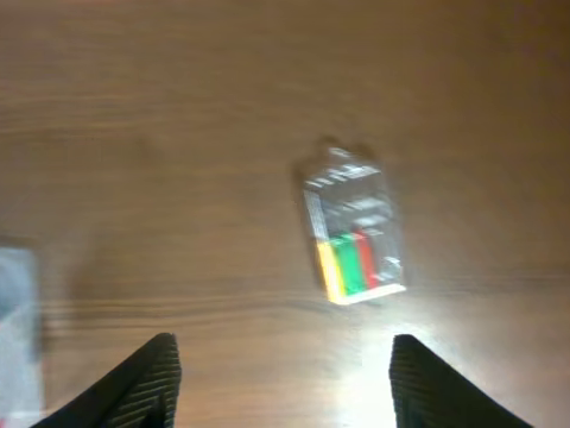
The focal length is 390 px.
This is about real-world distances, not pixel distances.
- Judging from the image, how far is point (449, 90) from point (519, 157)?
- 9.0 cm
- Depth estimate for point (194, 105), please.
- 31.6 cm
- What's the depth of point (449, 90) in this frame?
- 33.1 cm
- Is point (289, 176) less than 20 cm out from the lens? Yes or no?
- no
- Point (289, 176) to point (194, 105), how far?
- 9.8 cm
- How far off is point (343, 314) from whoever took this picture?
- 35.6 cm
